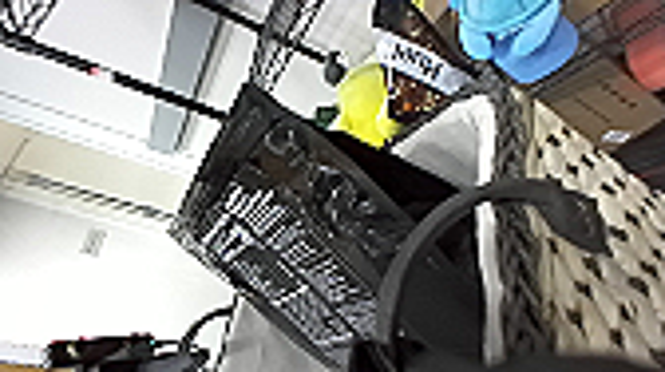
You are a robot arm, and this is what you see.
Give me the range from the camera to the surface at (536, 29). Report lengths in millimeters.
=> 475 mm
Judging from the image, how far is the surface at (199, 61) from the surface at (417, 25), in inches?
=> 30 in
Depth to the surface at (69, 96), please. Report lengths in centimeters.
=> 141 cm
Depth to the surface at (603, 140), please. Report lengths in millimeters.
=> 780 mm
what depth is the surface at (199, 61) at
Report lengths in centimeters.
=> 113 cm
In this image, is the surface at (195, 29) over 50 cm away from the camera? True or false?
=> true
